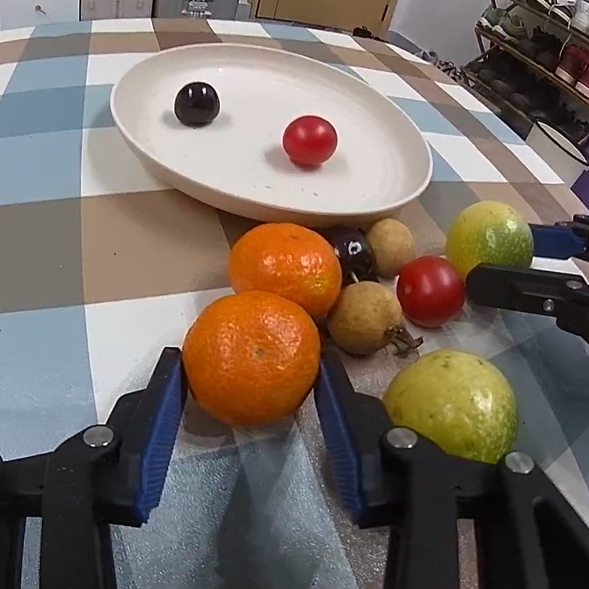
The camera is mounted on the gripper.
Sliding the green fruit at (492, 233) away from the dark cherry at (197, 105)? Push it right or left, as the camera sees it? Answer: right
In a swap of the green fruit at (492, 233) and the dark cherry at (197, 105), is the dark cherry at (197, 105)'s trip across the image toward the right or left? Answer: right
If the image were displayed upside down on a monitor, which of the dark cherry at (197, 105) or the green fruit at (492, 233) would a viewer see further up the screen? Answer: the green fruit
